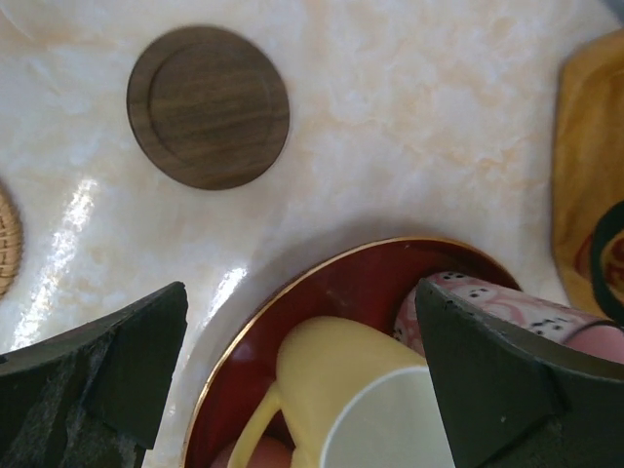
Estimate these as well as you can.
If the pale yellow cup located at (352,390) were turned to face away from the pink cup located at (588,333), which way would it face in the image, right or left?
left
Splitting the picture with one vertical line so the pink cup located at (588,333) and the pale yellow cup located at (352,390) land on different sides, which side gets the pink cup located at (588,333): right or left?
right
